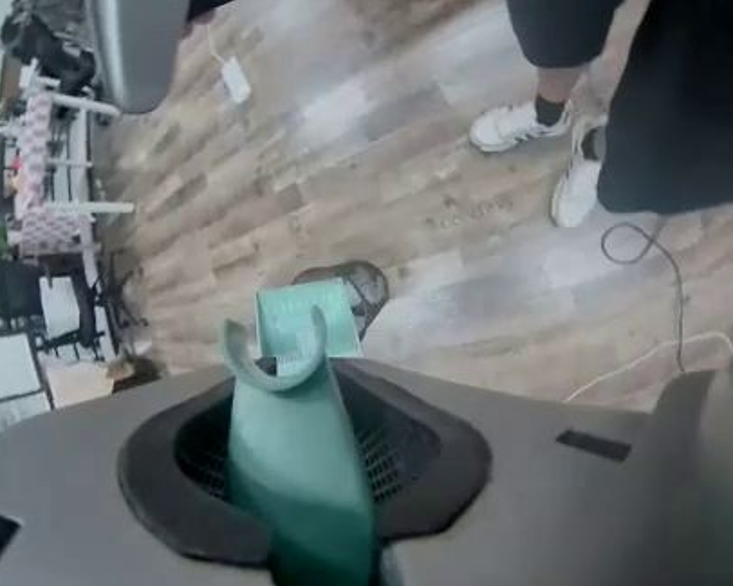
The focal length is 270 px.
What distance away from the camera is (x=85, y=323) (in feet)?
3.927

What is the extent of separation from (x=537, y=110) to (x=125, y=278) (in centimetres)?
234.5

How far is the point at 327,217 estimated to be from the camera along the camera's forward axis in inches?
36.31

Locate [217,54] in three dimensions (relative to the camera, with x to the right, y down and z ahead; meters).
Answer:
(-0.698, -1.183, 0.881)

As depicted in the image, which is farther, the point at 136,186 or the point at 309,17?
the point at 136,186

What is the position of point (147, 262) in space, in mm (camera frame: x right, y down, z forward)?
(-1445, -142, 1438)

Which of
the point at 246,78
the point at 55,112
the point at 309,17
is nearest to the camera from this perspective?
the point at 309,17

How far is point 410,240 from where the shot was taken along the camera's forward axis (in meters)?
0.852

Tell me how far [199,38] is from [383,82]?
3.958 ft

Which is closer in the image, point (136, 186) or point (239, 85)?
point (239, 85)

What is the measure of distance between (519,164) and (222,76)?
4.323 feet

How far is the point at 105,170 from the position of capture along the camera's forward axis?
1508mm

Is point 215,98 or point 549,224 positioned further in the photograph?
point 215,98

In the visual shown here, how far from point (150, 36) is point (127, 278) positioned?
83.71 inches

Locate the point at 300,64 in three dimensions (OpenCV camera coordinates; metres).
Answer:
(-0.213, -0.874, 0.785)

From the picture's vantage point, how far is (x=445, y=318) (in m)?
0.878

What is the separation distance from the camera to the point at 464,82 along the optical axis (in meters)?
0.663

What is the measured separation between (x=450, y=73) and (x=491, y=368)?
91.1 centimetres

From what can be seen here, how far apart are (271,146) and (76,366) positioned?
67.57 inches

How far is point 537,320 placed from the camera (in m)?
0.788

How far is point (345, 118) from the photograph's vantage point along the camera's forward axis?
2.634 feet

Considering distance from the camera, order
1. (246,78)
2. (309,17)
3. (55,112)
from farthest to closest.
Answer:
(55,112) → (246,78) → (309,17)

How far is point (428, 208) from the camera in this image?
2.654 ft
